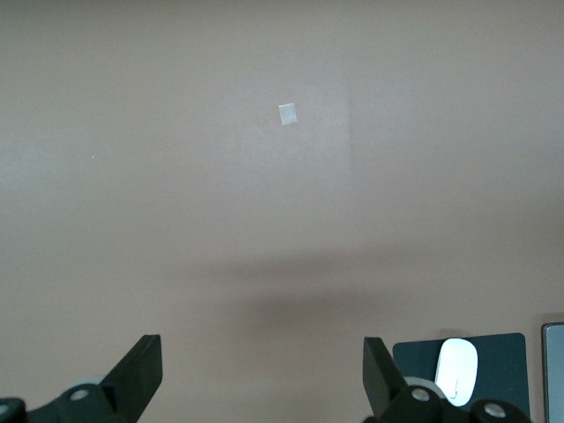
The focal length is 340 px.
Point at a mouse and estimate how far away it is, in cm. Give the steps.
Location: (456, 383)
Opposite edges: (436, 368), (476, 374)
Apparent size = sqrt((476 - 436)**2 + (374 - 368)**2) = 40 px
Physical size ~ 6.2 cm
Distance from the camera = focal length * physical size / apparent size = 340 * 6.2 / 40 = 52.7 cm
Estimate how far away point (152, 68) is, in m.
0.535
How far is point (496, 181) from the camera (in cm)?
51.4
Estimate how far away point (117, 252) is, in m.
0.565
